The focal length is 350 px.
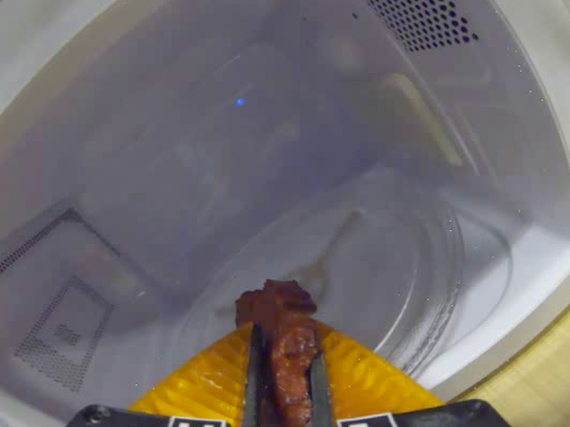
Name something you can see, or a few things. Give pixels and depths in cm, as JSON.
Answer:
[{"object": "food", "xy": [282, 334], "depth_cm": 12.1}]

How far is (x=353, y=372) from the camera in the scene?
4.00 inches

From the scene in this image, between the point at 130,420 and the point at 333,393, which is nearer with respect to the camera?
the point at 130,420

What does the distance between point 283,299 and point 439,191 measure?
16.5 centimetres

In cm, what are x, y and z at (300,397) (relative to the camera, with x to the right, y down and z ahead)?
(0.6, 6.9, 9.8)

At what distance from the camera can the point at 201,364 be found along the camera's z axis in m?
0.106

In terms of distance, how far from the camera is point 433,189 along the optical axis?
0.249 m

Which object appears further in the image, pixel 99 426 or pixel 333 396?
pixel 333 396

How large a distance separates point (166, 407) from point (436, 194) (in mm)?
235

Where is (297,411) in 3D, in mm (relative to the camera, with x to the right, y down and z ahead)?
(5, 74, 96)

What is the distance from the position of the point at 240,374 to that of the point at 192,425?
38 millimetres

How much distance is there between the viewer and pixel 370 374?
10.0 centimetres

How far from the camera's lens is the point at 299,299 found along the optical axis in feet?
0.480

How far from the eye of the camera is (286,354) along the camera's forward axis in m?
0.114

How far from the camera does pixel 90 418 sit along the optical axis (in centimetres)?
5.8

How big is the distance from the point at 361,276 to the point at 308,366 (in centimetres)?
14.1

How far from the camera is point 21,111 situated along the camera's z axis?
113 millimetres
